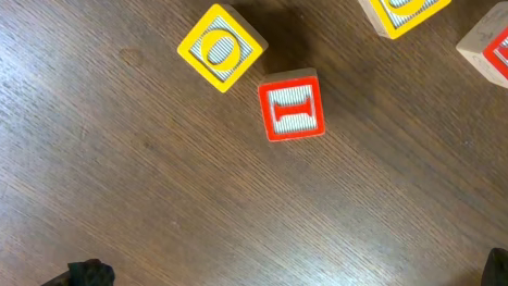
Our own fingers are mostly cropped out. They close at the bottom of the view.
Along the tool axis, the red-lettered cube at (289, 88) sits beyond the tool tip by 0.097m.
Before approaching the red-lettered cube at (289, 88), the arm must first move 0.002m to the right and 0.025m up.
